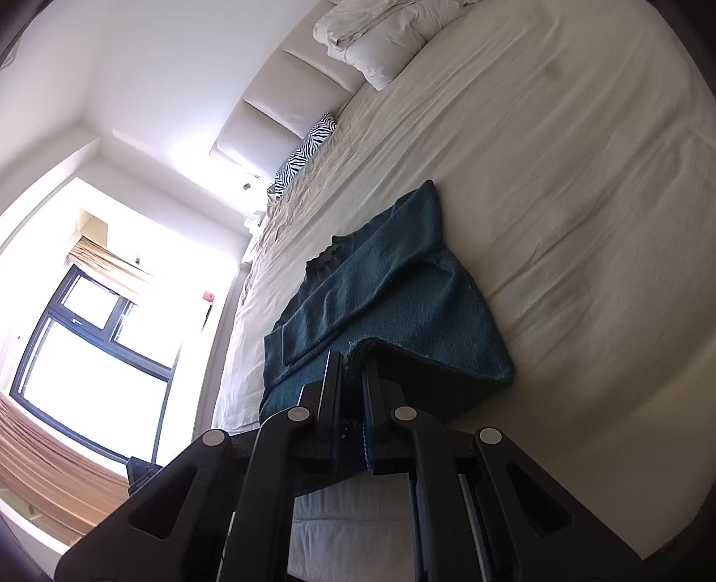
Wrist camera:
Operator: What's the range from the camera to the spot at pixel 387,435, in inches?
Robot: About 2.8 in
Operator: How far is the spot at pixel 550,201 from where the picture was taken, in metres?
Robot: About 0.220 m
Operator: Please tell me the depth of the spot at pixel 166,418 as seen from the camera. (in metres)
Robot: About 1.767 m
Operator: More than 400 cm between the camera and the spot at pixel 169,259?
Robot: No
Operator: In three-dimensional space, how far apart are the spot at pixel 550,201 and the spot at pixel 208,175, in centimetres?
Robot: About 237.8 cm
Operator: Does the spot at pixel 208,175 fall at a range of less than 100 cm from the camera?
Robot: No
